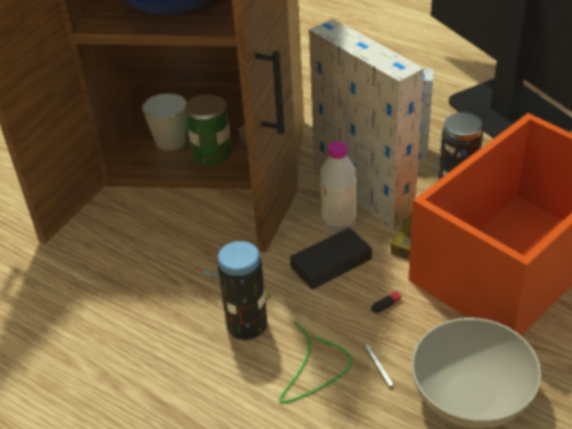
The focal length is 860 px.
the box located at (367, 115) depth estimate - 137 cm.
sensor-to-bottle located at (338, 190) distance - 139 cm.
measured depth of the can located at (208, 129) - 153 cm.
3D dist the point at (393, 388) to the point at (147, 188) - 61 cm.
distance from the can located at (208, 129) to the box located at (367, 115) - 31 cm.
